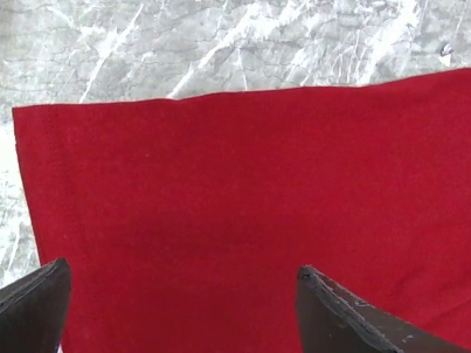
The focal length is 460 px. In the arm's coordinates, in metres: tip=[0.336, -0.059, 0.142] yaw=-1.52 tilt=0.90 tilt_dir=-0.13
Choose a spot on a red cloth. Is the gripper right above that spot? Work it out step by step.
Red cloth: pixel (423, 188)
Where the gripper would land: (142, 249)
Gap right in the image ≈ 0.188 m
Gap up in the image ≈ 0.041 m
Image right, in the arm's axes = (cos(yaw), sin(yaw)) = (cos(-1.52), sin(-1.52)) = (0.051, -0.999)
Image up, in the arm's axes = (-sin(yaw), cos(yaw)) = (0.999, 0.051)
Move = gap right × image right + gap up × image up = 0.188 × (0.051, -0.999) + 0.041 × (0.999, 0.051) = (0.051, -0.186) m
Goal = tip + move = (0.336, -0.059) + (0.051, -0.186) = (0.387, -0.245) m
Length of the move = √(0.051² + (-0.186)²) = 0.193 m
Lined up (within 0.02 m)? 0.193 ≥ 0.02, so no
